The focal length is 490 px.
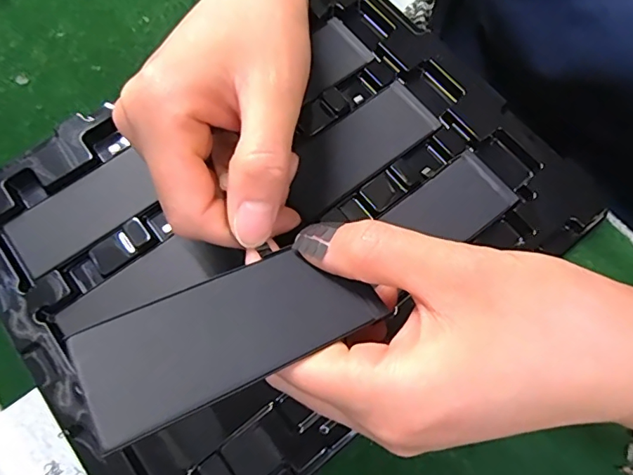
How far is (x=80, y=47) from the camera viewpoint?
0.298 metres

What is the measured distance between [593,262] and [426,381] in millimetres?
162

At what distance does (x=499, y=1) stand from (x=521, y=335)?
0.203 m

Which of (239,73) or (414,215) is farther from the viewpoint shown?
(414,215)

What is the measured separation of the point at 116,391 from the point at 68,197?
0.525ft

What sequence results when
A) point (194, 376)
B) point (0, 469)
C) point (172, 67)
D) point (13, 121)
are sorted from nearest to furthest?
point (194, 376) < point (172, 67) < point (0, 469) < point (13, 121)

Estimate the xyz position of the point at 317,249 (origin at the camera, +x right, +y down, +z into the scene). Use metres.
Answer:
(0.000, 0.004, 0.166)

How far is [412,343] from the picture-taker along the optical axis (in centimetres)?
14.5

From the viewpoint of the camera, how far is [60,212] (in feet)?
0.861

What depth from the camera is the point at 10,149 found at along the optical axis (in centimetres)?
27.3

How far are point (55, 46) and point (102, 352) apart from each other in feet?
0.766

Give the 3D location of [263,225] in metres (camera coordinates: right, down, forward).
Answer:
(-0.019, -0.004, 0.173)

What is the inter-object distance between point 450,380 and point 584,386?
39 millimetres

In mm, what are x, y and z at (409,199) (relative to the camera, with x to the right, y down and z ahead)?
(49, -20, 258)

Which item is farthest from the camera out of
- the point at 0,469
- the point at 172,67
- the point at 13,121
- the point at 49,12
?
the point at 49,12

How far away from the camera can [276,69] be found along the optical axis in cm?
17.6

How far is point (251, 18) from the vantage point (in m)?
0.178

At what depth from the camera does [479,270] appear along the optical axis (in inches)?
5.69

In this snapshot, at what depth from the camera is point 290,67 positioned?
179 mm

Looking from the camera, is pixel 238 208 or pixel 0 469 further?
pixel 0 469

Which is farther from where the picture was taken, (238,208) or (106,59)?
(106,59)

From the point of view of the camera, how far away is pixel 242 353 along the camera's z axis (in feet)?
0.491

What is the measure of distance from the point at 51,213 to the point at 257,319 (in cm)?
16.4
